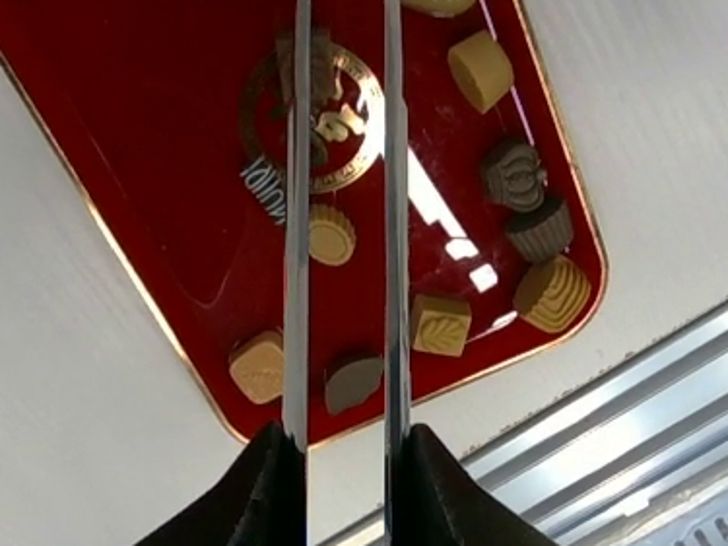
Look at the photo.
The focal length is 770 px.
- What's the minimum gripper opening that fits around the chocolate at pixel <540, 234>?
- Approximately 0.9 inches
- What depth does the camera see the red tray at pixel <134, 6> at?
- Approximately 10.4 inches
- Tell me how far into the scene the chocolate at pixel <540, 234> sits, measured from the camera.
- Approximately 11.4 inches
